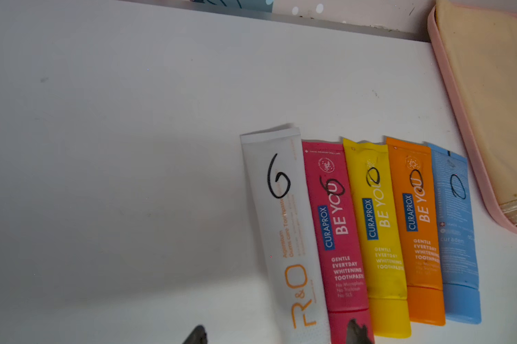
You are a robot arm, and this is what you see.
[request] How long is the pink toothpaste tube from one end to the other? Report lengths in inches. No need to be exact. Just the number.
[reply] 5
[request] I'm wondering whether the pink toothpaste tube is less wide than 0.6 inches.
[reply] no
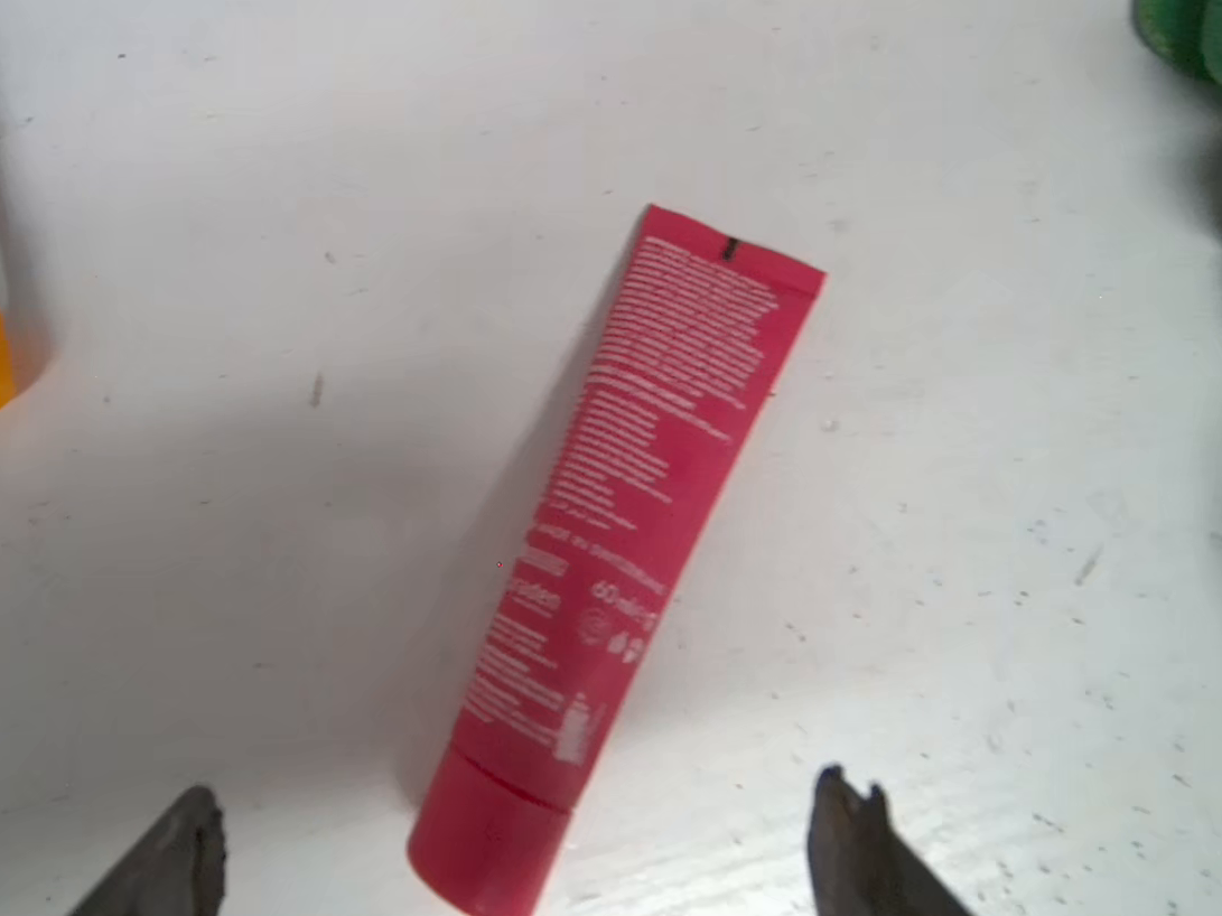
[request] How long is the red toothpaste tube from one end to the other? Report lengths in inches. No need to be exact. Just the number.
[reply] 6
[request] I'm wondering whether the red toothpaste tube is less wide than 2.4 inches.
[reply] yes
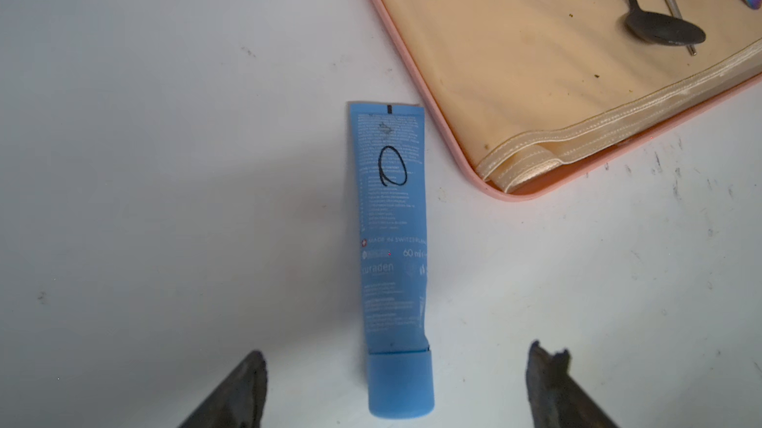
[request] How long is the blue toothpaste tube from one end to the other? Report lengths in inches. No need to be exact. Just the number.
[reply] 6
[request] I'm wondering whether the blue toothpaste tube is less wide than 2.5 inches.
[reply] yes
